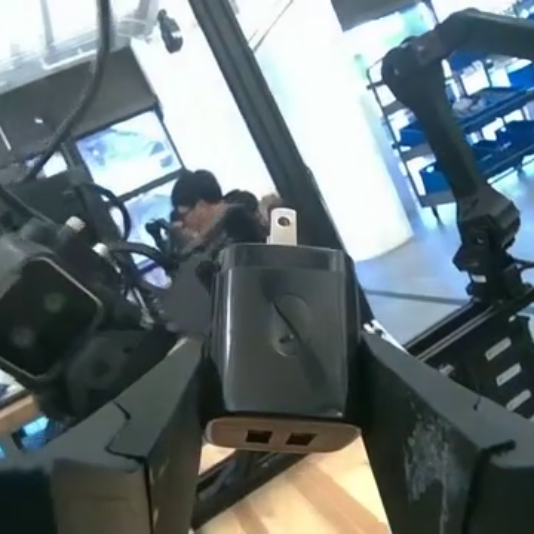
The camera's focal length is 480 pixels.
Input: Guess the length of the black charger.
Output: ~2.2 inches.
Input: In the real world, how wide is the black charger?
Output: ~1.2 inches.
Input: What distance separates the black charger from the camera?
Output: ~3.8 inches.
